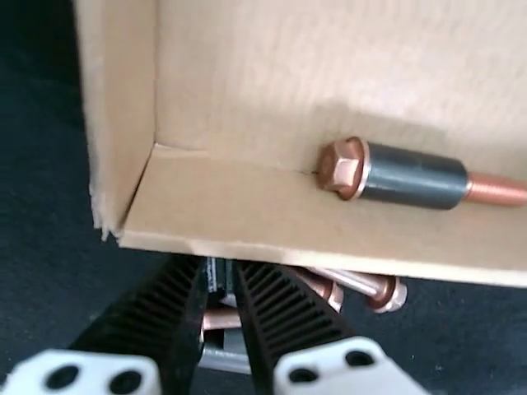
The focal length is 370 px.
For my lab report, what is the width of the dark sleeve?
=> Just about 1.8 centimetres.
